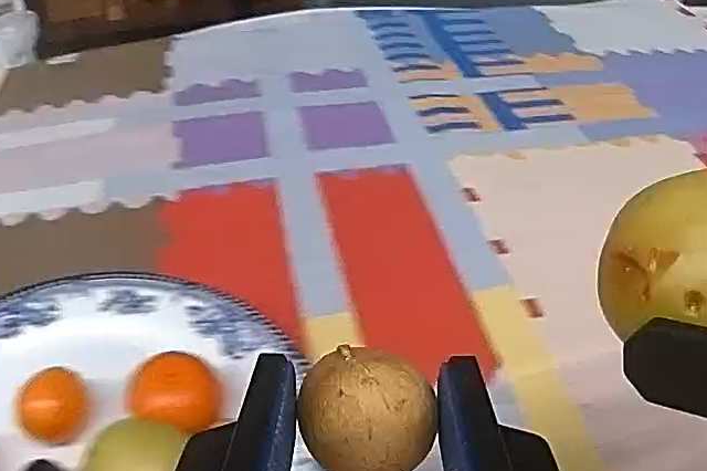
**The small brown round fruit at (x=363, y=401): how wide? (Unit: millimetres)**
25 mm

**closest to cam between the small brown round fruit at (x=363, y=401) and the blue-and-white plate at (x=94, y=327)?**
the small brown round fruit

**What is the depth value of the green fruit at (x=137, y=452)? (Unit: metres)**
0.213 m

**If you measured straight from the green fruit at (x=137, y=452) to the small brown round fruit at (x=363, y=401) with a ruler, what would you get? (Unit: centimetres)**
13.8 cm

